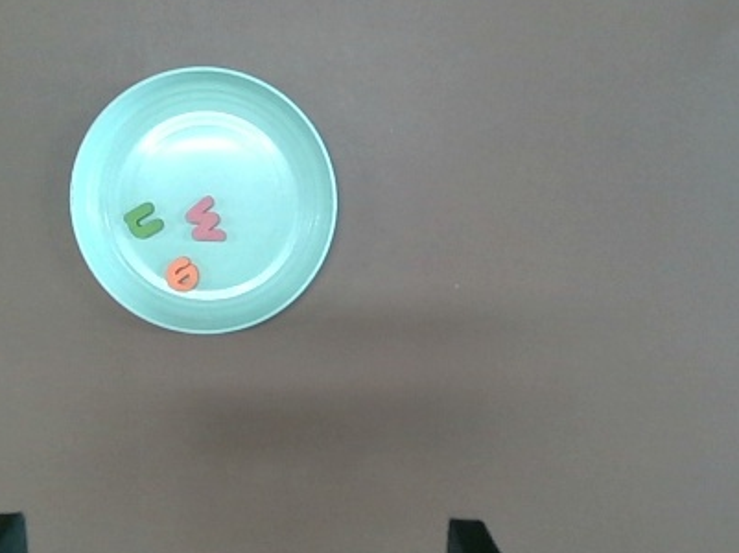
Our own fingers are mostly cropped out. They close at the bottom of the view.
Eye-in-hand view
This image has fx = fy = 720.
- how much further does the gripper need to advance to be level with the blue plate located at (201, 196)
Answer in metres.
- Around 0.399 metres forward.
